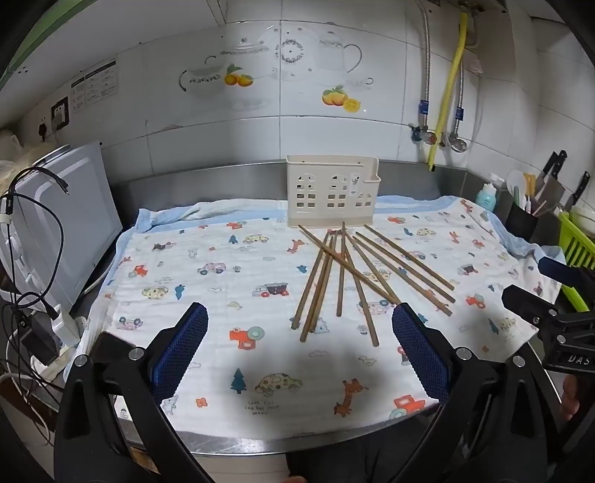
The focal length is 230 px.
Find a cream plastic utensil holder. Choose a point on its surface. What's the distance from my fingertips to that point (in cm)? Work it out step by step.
Where the fingertips would meet: pixel (299, 299), depth ≈ 13.1 cm
Cream plastic utensil holder: pixel (329, 190), depth ≈ 44.1 cm
Forward = object depth - fingertip depth = 44.1 - 13.1 = 31.0 cm
Right of the fingertips ≈ 5.9 cm
Down from the fingertips ≈ -13.3 cm
Straight-line distance = √(forward² + right² + down²) = √(31.0² + 5.9² + (-13.3)²) = 34.2 cm
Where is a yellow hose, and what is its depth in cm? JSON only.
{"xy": [445, 104], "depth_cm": 46.5}
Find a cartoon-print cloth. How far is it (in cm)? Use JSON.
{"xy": [253, 381], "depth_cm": 21.9}
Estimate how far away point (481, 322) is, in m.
0.264
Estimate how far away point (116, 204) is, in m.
0.467
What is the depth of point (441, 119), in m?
0.505
